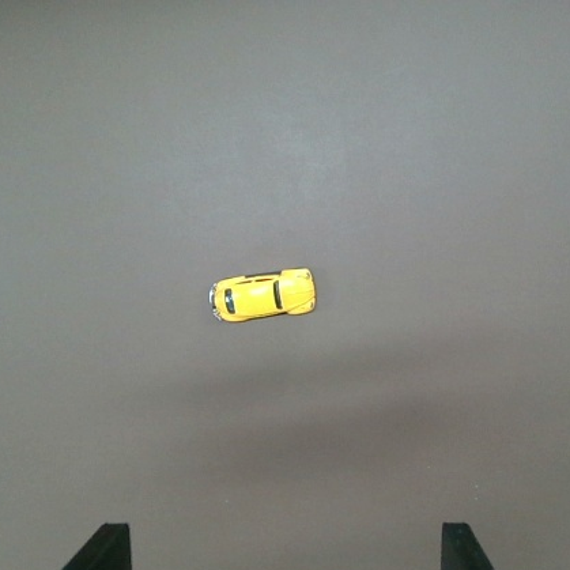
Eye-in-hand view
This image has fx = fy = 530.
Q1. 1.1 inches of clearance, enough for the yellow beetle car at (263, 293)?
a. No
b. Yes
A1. a

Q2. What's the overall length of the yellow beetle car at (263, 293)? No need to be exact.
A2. 4 inches

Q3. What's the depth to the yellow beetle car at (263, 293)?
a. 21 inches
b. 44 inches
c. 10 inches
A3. a

